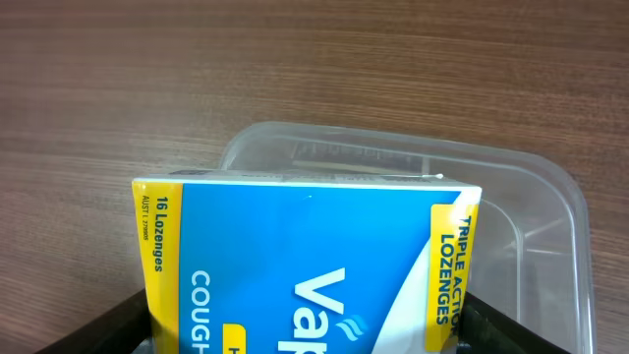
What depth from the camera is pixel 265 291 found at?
73mm

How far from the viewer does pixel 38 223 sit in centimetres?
25.4

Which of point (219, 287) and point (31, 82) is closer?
point (219, 287)

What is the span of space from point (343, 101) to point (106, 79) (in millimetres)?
225

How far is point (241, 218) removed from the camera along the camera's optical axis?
73 millimetres

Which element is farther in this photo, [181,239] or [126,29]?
[126,29]

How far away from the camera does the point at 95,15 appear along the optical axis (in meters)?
0.332

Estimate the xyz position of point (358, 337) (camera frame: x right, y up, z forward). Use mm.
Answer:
(11, -37, 73)

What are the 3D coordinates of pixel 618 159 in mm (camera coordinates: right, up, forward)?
(197, 10, 203)

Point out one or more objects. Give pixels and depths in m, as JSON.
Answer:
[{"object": "lozenge box", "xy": [306, 257], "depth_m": 0.073}]

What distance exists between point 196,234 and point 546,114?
0.813 feet

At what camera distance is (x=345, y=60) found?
0.860 ft

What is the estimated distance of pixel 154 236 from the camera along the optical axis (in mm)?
72

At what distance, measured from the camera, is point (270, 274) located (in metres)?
0.073

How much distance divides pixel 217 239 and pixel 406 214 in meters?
0.043

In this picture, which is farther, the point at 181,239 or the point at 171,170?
the point at 171,170

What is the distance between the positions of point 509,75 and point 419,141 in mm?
86

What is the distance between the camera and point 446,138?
0.741ft
